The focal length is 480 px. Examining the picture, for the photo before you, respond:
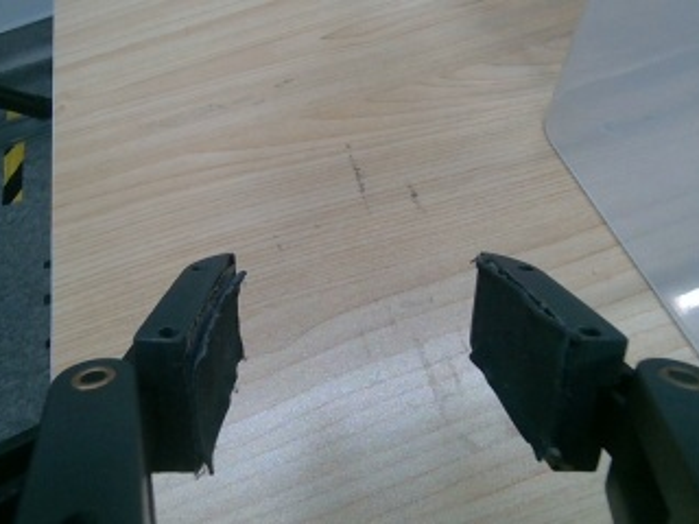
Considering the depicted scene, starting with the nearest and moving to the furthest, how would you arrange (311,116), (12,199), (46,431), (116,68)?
(46,431), (311,116), (116,68), (12,199)

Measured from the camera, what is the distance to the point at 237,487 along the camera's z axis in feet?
0.540

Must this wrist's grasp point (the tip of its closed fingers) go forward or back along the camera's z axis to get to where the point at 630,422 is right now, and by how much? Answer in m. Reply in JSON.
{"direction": "back", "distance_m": 0.043}

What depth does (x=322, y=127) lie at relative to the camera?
237 millimetres

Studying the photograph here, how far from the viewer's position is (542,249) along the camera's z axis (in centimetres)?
19.8

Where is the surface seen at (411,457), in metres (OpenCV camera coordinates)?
(0.021, 0.067, 0.166)

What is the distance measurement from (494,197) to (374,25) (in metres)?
0.130

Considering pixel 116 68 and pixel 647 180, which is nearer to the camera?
pixel 647 180

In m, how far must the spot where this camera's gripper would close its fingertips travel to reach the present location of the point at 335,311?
0.079

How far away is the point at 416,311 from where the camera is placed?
19.0cm

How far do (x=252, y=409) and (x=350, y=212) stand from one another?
0.306ft

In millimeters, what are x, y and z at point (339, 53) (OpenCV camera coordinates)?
(-6, -115, 260)

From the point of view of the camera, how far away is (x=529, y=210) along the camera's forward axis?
0.677 feet

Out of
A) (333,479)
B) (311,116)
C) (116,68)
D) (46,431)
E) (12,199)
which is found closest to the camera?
(46,431)

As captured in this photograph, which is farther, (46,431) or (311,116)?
(311,116)

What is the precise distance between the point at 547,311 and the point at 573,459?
0.079 feet

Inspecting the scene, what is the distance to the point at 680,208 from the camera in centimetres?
16.4

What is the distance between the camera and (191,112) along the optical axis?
249mm

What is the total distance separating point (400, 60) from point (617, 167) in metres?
0.123

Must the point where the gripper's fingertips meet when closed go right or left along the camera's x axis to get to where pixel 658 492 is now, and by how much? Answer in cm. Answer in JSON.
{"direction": "right", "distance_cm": 3.9}

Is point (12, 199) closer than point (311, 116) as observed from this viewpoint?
No

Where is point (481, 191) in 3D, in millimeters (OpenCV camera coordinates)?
(57, -31, 213)

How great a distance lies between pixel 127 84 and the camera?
26.3cm

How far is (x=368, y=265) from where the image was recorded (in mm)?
200

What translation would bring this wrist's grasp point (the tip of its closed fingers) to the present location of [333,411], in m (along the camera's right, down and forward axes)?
(-0.006, 0.048, 0.060)

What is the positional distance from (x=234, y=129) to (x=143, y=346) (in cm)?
19.2

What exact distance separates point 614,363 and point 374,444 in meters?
0.110
